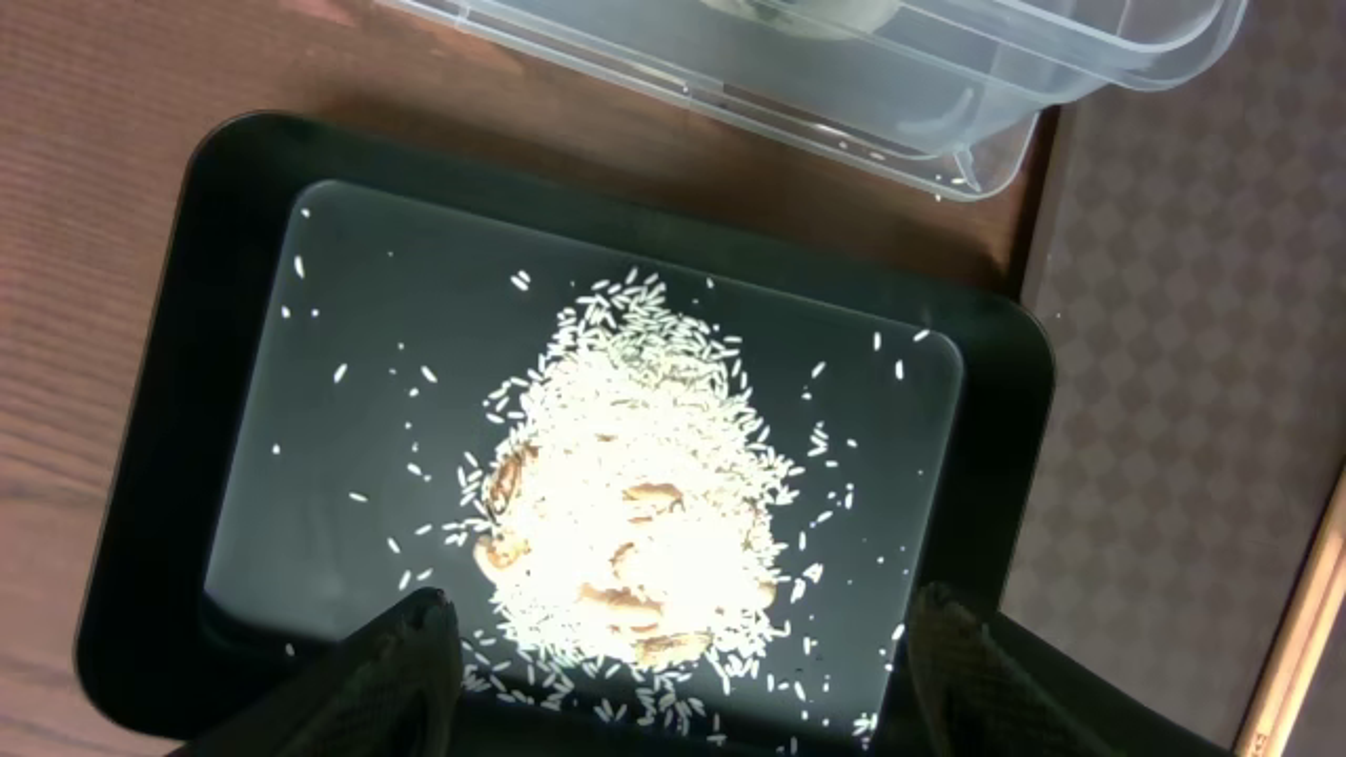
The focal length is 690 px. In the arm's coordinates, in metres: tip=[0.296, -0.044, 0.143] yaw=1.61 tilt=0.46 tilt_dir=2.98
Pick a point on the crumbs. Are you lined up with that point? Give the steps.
Crumbs: pixel (629, 505)
Going straight down, the gripper lands at: (633, 474)
Offset right in the picture ~ -0.001 m
Offset up in the picture ~ -0.011 m
Picture right, in the arm's axes = (cos(yaw), sin(yaw)) = (cos(1.61), sin(1.61)) = (-0.039, 0.999)
Picture up, in the arm's axes = (-sin(yaw), cos(yaw)) = (-0.999, -0.039)
Move = offset right * picture right + offset up * picture up = -0.001 * (-0.039, 0.999) + (-0.011) * (-0.999, -0.039) = (0.011, -0.001) m
Goal = tip + move = (0.296, -0.044) + (0.011, -0.001) = (0.307, -0.045) m
Length of the move = sqrt(0.011**2 + (-0.001)**2) = 0.011 m
Lined up (within 0.02 m)? 0.011 < 0.02, so yes
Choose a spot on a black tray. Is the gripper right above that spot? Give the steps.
Black tray: pixel (190, 421)
Going straight down, the gripper lands at: (633, 474)
Offset right in the picture ~ -0.140 m
Offset up in the picture ~ 0.020 m
Picture right, in the arm's axes = (cos(yaw), sin(yaw)) = (cos(1.61), sin(1.61)) = (-0.039, 0.999)
Picture up, in the arm's axes = (-sin(yaw), cos(yaw)) = (-0.999, -0.039)
Move = offset right * picture right + offset up * picture up = -0.140 * (-0.039, 0.999) + 0.020 * (-0.999, -0.039) = (-0.015, -0.141) m
Goal = tip + move = (0.296, -0.044) + (-0.015, -0.141) = (0.281, -0.185) m
Length of the move = sqrt((-0.015)**2 + (-0.141)**2) = 0.142 m
Lined up (within 0.02 m)? 0.142 >= 0.02, so no
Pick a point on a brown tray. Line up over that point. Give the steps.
Brown tray: pixel (1178, 421)
Going straight down, the gripper lands at: (633, 474)
Offset right in the picture ~ 0.209 m
Offset up in the picture ~ 0.019 m
Picture right, in the arm's axes = (cos(yaw), sin(yaw)) = (cos(1.61), sin(1.61)) = (-0.039, 0.999)
Picture up, in the arm's axes = (-sin(yaw), cos(yaw)) = (-0.999, -0.039)
Move = offset right * picture right + offset up * picture up = 0.209 * (-0.039, 0.999) + 0.019 * (-0.999, -0.039) = (-0.027, 0.208) m
Goal = tip + move = (0.296, -0.044) + (-0.027, 0.208) = (0.269, 0.164) m
Length of the move = sqrt((-0.027)**2 + 0.208**2) = 0.210 m
Lined up to begin with (within 0.02 m)? 0.210 >= 0.02, so no
